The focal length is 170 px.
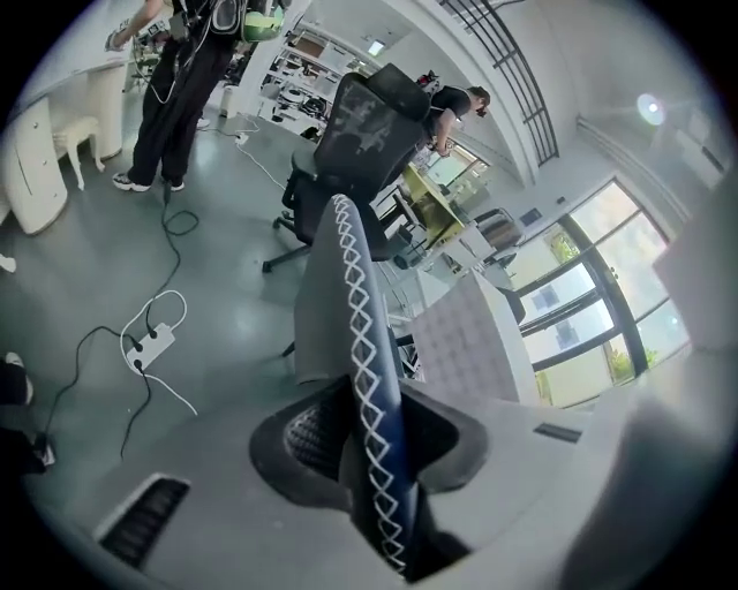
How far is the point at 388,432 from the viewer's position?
0.060 meters
